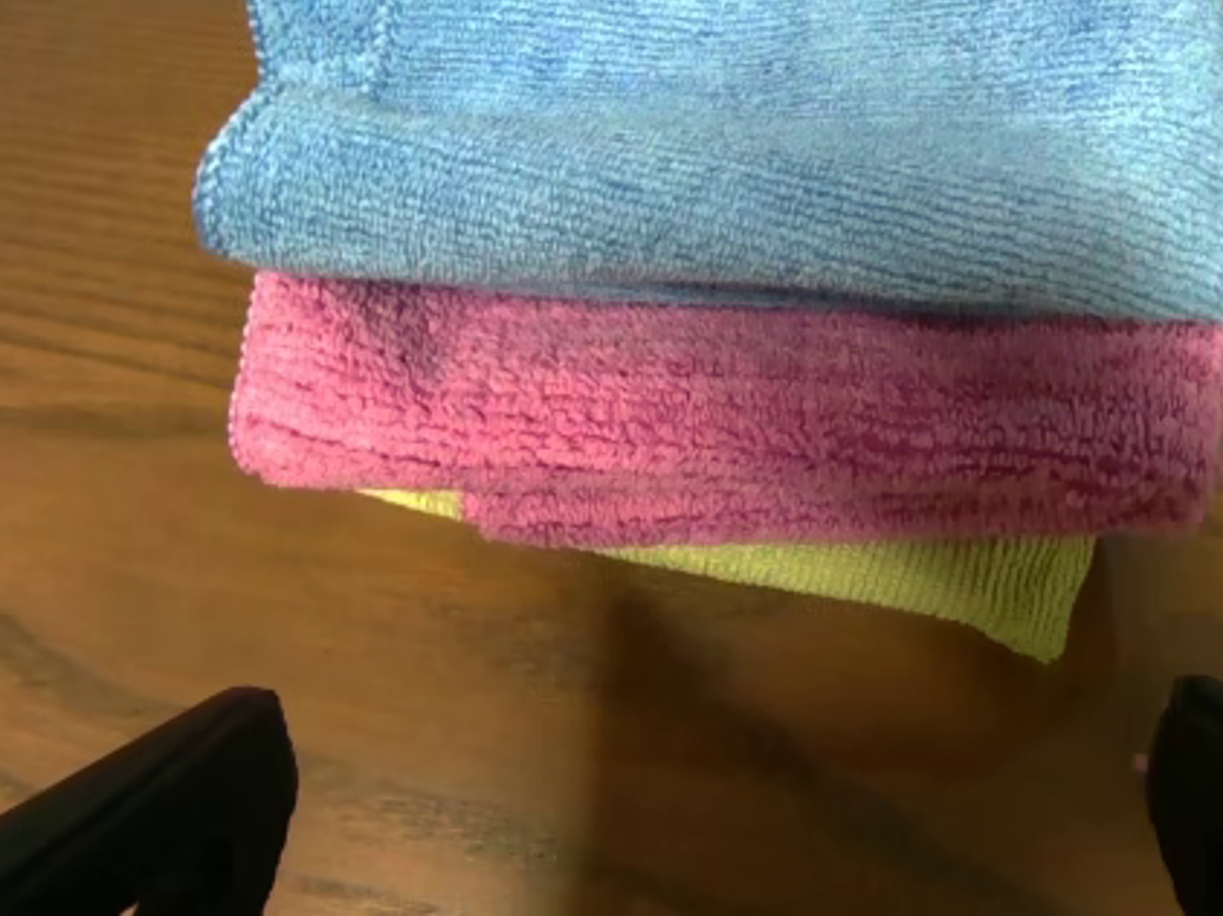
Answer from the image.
Question: Which direction in the image, down or up, should the blue cloth located at (757, 88) be moved toward the yellow cloth located at (995, 584)?
Answer: down

Question: Which way does the yellow cloth located at (995, 584) need to move, left or right, to be horizontally centred in the photo?
Answer: left

Question: To bring the yellow cloth located at (995, 584) to the blue cloth located at (757, 88), is the motion to the right or to the left in the image?
Answer: left

Question: To place the yellow cloth located at (995, 584) at the pink-magenta cloth located at (627, 424), which direction across the image would it travel, left or right?
Answer: left

Question: Relative to where the pink-magenta cloth located at (627, 424) is in the frame, is the blue cloth located at (757, 88) up or down?
Answer: up

